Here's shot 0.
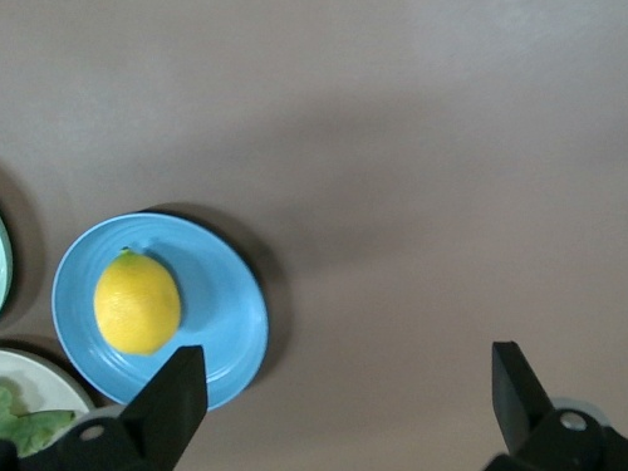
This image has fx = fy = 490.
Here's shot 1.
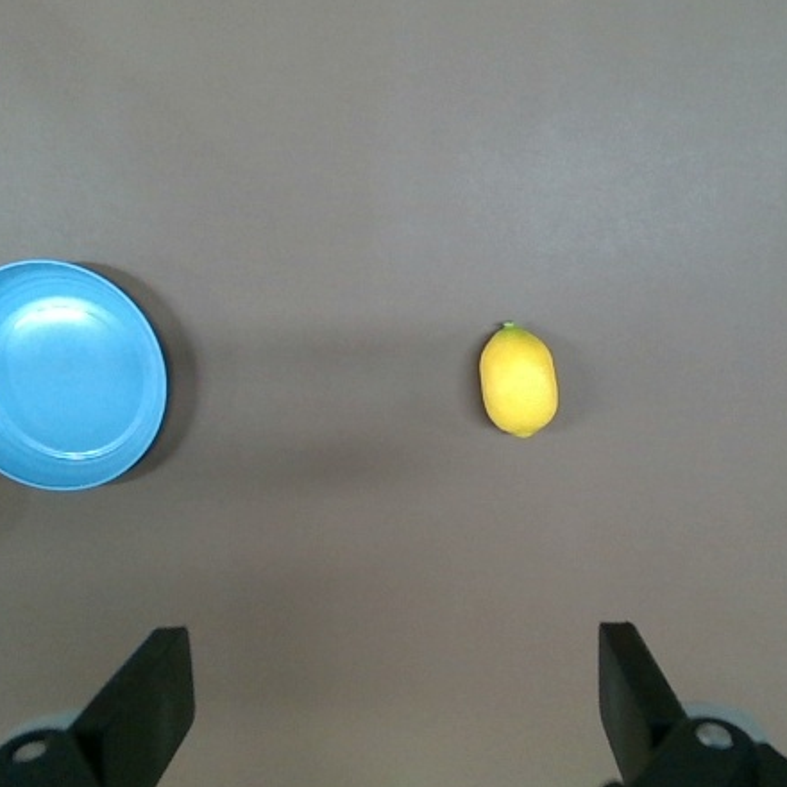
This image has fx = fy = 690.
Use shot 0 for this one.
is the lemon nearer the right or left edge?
left

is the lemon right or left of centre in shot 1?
right

